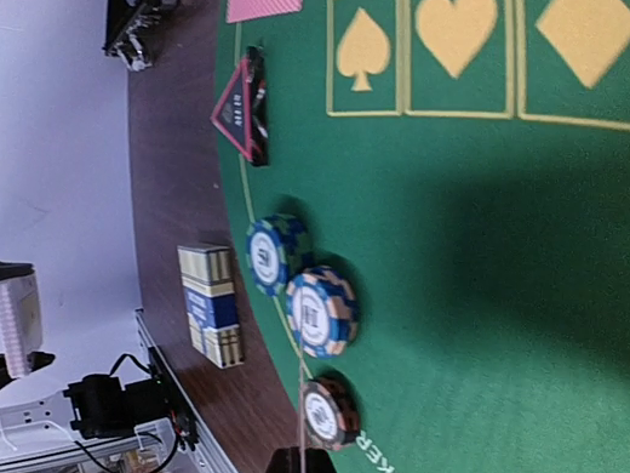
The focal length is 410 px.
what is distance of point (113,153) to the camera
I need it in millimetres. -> ~609 millimetres.
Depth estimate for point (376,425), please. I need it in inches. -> ~7.0 inches.
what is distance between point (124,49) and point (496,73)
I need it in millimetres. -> ~512 millimetres.
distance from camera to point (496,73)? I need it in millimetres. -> ~109 millimetres.
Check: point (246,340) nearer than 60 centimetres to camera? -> Yes.
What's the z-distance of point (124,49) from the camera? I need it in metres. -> ~0.467 metres.
